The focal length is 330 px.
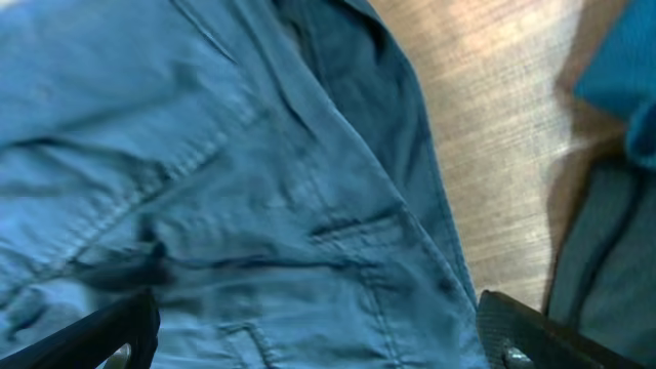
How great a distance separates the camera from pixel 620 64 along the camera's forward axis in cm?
11.2

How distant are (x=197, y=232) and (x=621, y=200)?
0.582ft

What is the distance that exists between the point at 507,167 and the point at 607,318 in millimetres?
75

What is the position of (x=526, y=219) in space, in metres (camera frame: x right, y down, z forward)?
(0.086, 0.015, 0.141)

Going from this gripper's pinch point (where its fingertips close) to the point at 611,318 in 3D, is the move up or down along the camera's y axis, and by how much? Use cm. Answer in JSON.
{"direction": "down", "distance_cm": 2.1}

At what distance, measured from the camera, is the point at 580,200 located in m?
0.134

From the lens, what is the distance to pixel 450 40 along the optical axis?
0.441ft

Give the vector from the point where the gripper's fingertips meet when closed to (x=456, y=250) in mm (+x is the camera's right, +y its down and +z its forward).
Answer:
(60, -5, 54)

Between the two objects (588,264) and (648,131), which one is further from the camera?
(588,264)

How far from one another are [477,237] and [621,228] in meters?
0.051

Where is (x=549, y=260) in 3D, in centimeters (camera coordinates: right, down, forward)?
(9.7, 3.3, 14.2)

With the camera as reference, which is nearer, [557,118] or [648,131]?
[648,131]

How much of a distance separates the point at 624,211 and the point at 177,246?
7.51 inches

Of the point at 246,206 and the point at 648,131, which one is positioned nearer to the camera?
the point at 648,131

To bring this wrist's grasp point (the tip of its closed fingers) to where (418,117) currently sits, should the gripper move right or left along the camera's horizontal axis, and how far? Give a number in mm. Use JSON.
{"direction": "right", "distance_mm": 40}

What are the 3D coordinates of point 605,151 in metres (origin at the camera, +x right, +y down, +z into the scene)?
(0.109, -0.013, 0.128)

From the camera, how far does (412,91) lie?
0.140 meters

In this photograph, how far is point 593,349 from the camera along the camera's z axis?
0.201 ft

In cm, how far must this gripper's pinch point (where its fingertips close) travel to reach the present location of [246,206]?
7.3

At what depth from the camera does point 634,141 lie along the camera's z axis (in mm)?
111

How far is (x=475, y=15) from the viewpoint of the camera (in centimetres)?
13.1

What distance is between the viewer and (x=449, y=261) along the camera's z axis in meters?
0.150

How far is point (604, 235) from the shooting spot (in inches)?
5.09

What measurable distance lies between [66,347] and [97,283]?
0.426ft
